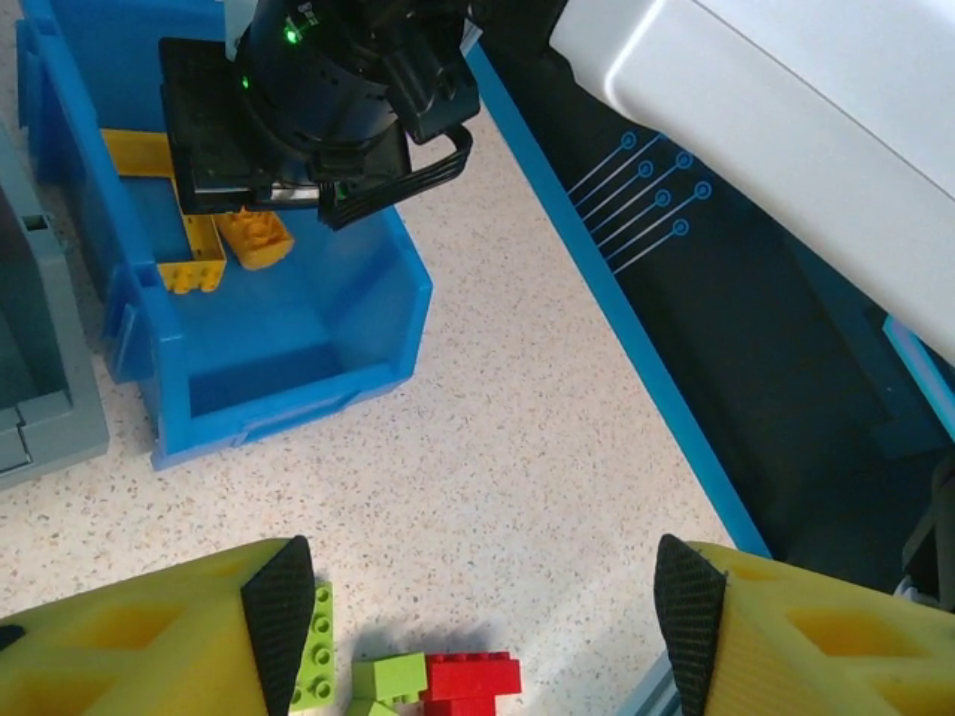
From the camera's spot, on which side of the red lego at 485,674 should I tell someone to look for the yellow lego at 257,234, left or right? left
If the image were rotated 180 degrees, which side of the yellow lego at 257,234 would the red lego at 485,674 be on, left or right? left
